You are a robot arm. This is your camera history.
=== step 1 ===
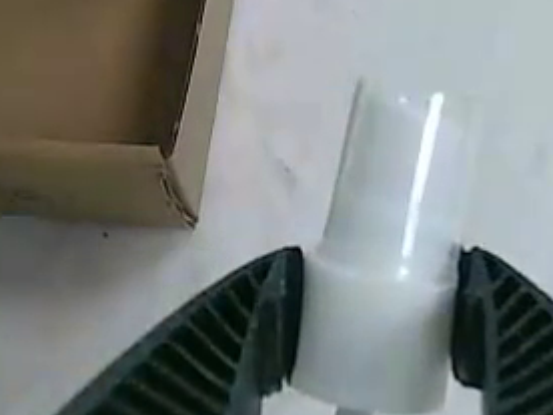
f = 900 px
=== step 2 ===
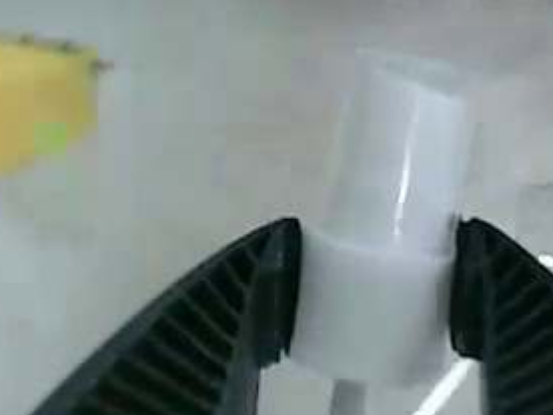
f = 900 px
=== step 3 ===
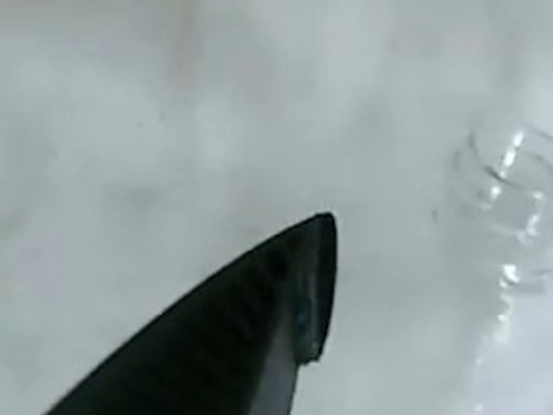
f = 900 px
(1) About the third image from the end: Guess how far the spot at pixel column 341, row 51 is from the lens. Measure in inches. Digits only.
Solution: 11.1
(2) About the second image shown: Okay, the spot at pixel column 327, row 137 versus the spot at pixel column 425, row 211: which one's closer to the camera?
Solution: spot at pixel column 425, row 211
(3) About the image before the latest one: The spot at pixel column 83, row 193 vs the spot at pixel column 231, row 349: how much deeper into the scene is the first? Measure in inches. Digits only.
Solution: 5.8
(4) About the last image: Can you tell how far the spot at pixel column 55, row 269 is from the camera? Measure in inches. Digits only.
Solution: 6.7
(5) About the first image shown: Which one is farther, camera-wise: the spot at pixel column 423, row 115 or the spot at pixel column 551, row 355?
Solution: spot at pixel column 423, row 115
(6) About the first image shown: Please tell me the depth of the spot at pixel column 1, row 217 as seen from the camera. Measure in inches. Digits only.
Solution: 10.8
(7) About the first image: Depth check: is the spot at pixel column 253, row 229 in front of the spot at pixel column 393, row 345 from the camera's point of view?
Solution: no
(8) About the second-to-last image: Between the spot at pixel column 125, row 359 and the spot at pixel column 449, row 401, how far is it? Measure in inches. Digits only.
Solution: 4.8
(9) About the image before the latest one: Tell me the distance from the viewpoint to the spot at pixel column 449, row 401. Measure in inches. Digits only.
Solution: 8.3
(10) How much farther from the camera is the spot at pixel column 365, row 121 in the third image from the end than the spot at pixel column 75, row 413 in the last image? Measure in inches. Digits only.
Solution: 1.6
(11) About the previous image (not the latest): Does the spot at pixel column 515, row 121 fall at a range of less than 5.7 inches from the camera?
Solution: no
